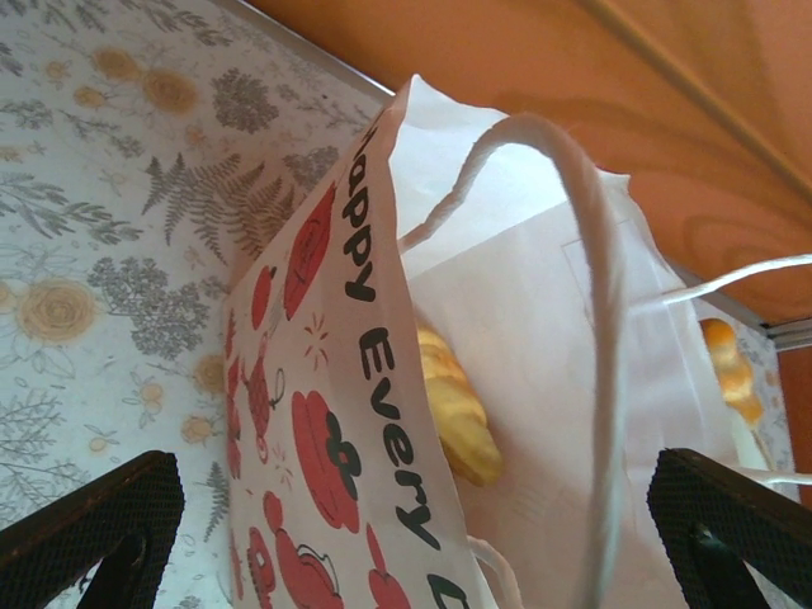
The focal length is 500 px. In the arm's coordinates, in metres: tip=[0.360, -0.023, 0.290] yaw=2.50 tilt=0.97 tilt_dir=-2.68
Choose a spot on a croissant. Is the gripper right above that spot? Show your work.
Croissant: pixel (457, 412)
Spot straight below the gripper: (175, 488)
Gap right in the picture ≈ 0.121 m
Gap up in the picture ≈ 0.040 m
Picture right, in the arm's axes = (cos(yaw), sin(yaw)) = (cos(2.50), sin(2.50)) = (-0.801, 0.598)
Picture up, in the arm's axes = (-sin(yaw), cos(yaw)) = (-0.598, -0.801)
Move = gap right · picture right + gap up · picture up = 0.121 · (-0.801, 0.598) + 0.040 · (-0.598, -0.801) = (-0.121, 0.040) m
New position = tip + move = (0.360, -0.023) + (-0.121, 0.040) = (0.239, 0.017) m
Distance to move = √((-0.121)² + 0.040²) = 0.127 m
Lined up (within 0.02 m)? 0.127 ≥ 0.02, so no
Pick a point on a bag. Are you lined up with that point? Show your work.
Bag: pixel (324, 419)
Spot straight below the gripper: (175, 488)
Gap right in the picture ≈ 0.015 m
Gap up in the picture ≈ 0.021 m
Picture right, in the arm's axes = (cos(yaw), sin(yaw)) = (cos(2.50), sin(2.50)) = (-0.801, 0.598)
Picture up, in the arm's axes = (-sin(yaw), cos(yaw)) = (-0.598, -0.801)
Move = gap right · picture right + gap up · picture up = 0.015 · (-0.801, 0.598) + 0.021 · (-0.598, -0.801) = (-0.025, -0.008) m
New position = tip + move = (0.360, -0.023) + (-0.025, -0.008) = (0.335, -0.031) m
Distance to move = √((-0.025)² + (-0.008)²) = 0.026 m
Lined up (within 0.02 m)? 0.026 ≥ 0.02, so no
